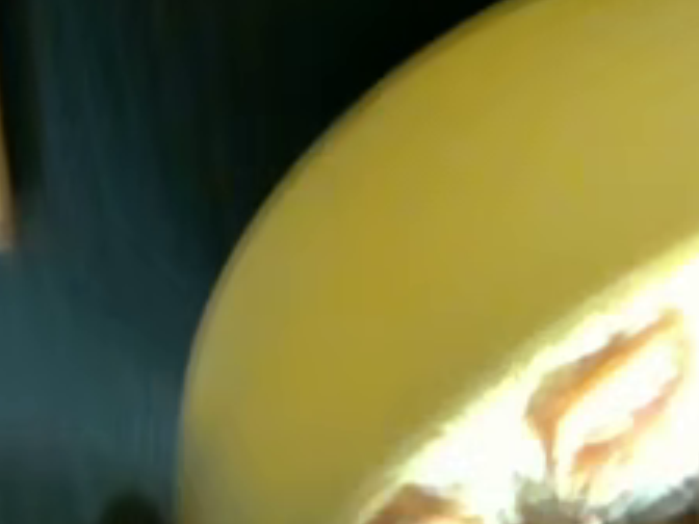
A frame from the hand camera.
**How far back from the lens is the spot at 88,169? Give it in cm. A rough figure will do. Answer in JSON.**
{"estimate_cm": 12}

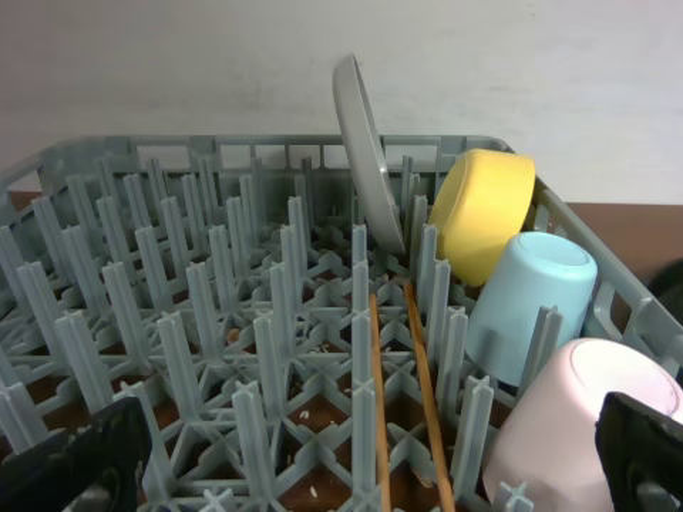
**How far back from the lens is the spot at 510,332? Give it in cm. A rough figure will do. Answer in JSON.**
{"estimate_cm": 28}

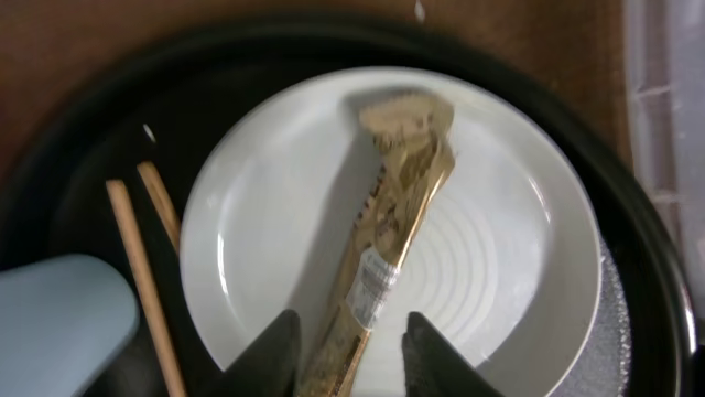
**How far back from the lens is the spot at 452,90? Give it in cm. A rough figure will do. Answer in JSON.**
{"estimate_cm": 14}

